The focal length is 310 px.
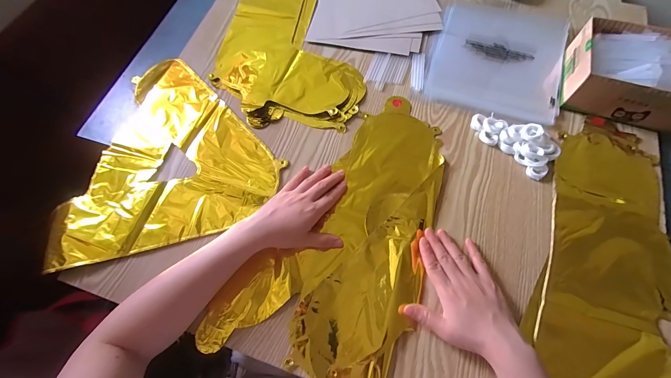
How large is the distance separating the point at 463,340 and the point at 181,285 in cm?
32.5

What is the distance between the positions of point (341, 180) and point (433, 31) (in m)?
0.345

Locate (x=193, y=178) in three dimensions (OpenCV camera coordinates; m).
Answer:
(-0.217, -0.016, 0.471)

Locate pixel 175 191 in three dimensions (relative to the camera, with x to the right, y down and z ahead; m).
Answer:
(-0.245, 0.003, 0.468)

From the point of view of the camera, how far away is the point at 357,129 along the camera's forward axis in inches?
19.50

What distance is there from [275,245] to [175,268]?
12.1 cm

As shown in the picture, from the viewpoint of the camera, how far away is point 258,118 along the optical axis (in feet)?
1.669

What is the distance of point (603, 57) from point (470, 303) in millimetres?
421

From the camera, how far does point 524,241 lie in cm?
41.2

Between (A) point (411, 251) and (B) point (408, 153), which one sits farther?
(B) point (408, 153)

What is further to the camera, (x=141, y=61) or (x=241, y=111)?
(x=141, y=61)

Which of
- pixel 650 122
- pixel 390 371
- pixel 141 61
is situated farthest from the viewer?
pixel 141 61

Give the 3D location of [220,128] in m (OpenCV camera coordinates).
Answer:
(-0.189, -0.099, 0.504)

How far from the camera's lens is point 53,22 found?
30.71 inches

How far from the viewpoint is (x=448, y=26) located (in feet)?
1.851

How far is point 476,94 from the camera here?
0.514 metres

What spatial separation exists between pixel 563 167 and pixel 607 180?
56mm

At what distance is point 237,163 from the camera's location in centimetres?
47.6

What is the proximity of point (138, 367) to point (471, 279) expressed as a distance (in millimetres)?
398

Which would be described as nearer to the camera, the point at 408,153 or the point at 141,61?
the point at 408,153

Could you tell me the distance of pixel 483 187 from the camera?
17.54 inches

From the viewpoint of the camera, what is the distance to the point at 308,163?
0.473 m

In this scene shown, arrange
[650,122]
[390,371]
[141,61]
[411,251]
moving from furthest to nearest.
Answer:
[141,61] > [650,122] > [411,251] > [390,371]
